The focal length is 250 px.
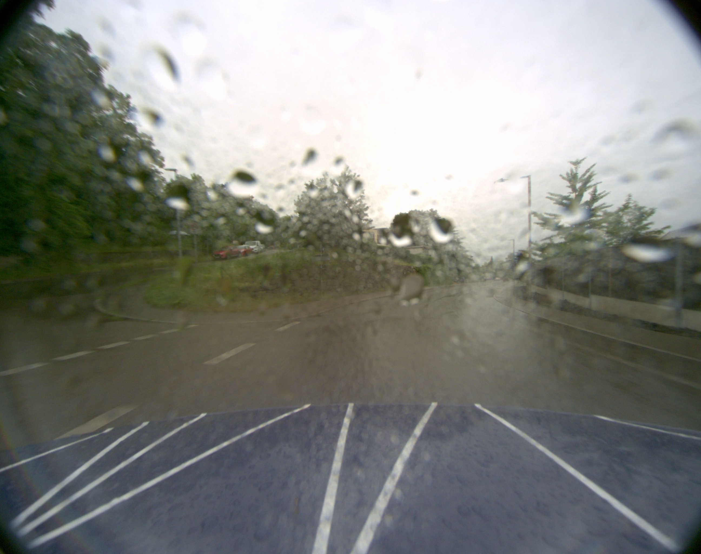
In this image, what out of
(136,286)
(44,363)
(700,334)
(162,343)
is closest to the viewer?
(44,363)

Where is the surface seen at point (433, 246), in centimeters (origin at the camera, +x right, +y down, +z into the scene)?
(2652, -1096, 7996)

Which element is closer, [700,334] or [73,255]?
[700,334]

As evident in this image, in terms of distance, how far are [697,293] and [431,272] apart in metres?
35.5

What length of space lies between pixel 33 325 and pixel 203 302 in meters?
4.22

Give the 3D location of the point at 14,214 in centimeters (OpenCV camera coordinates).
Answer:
(-2049, -399, 1496)

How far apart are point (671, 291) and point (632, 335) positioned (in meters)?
1.59

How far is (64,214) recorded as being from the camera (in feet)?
53.1

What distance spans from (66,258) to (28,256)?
1938 millimetres

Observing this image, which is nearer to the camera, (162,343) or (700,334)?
(162,343)

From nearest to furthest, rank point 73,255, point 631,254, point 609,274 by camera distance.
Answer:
1. point 631,254
2. point 609,274
3. point 73,255

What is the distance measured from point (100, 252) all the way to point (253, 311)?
1847 cm

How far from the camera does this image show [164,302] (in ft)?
31.6

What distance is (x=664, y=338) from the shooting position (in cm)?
678

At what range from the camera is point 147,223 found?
2726cm

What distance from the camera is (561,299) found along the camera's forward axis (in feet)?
48.4

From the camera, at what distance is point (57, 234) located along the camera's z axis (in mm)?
15548

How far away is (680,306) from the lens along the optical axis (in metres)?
6.90

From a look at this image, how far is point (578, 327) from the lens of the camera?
8620 mm

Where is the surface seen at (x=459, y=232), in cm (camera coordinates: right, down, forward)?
(3000, -1315, 6834)

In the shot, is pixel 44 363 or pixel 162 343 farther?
pixel 162 343

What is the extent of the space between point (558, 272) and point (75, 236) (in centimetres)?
3124

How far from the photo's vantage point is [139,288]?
12.1 metres
